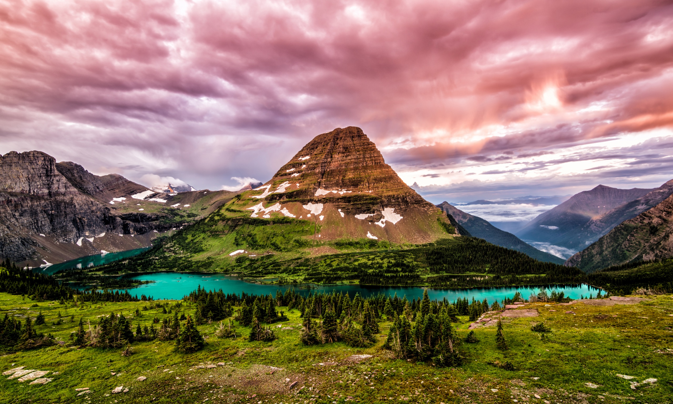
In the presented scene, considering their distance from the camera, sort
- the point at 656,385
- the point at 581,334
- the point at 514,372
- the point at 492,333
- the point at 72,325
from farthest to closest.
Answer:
the point at 72,325, the point at 492,333, the point at 581,334, the point at 514,372, the point at 656,385

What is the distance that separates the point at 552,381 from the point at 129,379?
4477cm

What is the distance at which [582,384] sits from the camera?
24812mm

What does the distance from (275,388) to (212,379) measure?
8.38 metres

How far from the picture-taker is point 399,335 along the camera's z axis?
37.6m

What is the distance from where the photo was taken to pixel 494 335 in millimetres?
45250

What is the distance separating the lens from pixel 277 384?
1161 inches

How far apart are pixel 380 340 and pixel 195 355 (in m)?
29.8

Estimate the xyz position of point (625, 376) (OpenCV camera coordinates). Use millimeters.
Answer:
(26640, 16081, 25391)

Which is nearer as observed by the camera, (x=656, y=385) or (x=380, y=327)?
(x=656, y=385)

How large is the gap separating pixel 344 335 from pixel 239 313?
34570mm

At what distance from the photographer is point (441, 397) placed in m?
24.4

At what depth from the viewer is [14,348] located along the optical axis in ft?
133

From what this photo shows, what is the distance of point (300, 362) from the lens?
3712cm

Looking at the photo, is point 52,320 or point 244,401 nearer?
point 244,401

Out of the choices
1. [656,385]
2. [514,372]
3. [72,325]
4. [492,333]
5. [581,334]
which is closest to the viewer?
[656,385]

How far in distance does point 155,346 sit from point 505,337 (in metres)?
55.8

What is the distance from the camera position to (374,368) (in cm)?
3231

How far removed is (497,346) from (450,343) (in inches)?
361

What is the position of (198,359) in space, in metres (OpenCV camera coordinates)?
(-19.37, 22.17, 38.62)

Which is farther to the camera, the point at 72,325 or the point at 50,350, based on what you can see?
the point at 72,325

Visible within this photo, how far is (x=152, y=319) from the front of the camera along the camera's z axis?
235 ft

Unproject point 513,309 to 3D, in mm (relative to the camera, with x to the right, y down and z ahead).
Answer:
(47405, 28682, 73625)
